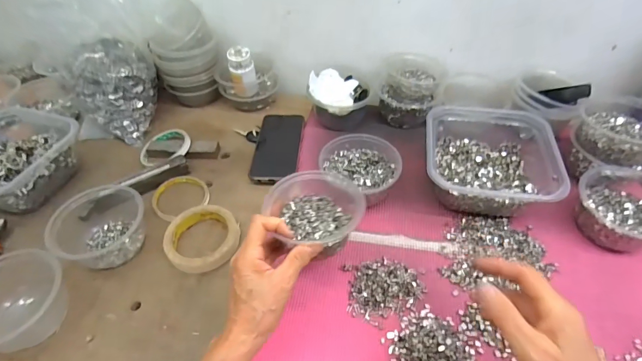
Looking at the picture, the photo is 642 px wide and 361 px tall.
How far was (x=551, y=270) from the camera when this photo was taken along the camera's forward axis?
17.88 inches

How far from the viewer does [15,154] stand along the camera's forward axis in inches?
21.85

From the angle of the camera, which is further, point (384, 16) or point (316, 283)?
point (384, 16)

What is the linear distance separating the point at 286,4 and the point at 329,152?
30.3 cm

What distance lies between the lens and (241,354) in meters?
0.33

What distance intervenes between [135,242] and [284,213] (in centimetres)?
23.0

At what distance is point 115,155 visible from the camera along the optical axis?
0.67 m

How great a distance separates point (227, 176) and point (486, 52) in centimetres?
49.0

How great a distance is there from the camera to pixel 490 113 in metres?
0.58

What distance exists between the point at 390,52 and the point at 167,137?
0.43 m

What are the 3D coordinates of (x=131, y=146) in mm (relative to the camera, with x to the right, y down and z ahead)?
(-343, -61, 661)

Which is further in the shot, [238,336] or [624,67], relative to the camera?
[624,67]

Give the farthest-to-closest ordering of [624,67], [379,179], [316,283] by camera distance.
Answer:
1. [624,67]
2. [379,179]
3. [316,283]

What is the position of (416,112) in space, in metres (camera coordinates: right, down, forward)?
(0.162, -0.117, 0.623)

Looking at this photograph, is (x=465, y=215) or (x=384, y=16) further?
(x=384, y=16)

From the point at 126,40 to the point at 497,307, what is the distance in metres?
0.73

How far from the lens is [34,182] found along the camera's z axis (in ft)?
1.75

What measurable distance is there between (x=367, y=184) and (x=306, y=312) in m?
0.19

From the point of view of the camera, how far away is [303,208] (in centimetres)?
45.1

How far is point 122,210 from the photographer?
1.794ft

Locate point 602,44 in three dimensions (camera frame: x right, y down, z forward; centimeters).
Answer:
(45.1, -21.8, 58.5)

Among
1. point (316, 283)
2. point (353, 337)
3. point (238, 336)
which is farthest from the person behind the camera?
point (316, 283)

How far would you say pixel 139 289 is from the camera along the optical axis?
47.1 centimetres
